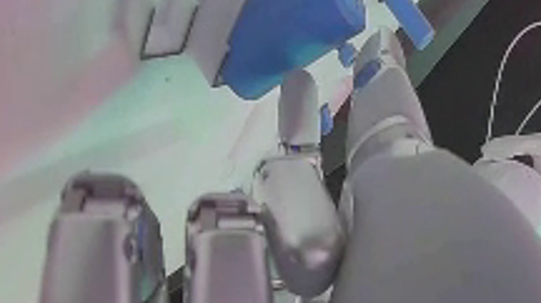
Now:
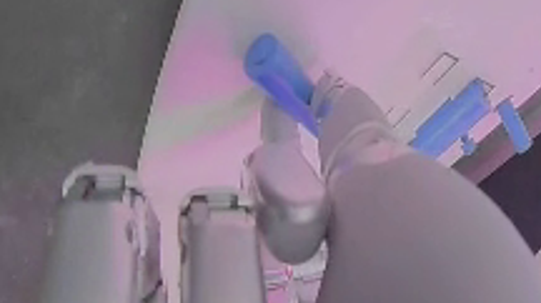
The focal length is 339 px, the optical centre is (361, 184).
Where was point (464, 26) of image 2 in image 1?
out of view
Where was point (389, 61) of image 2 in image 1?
out of view
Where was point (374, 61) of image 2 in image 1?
out of view
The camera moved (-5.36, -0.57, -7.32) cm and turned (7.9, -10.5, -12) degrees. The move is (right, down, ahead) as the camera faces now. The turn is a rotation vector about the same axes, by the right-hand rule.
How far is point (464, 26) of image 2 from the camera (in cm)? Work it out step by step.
Same point in image 1: out of view, so can't triangulate
Depth ≈ 17.2 cm
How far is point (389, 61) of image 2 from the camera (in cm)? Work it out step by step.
Same point in image 1: out of view, so can't triangulate
Depth ≈ 16.3 cm
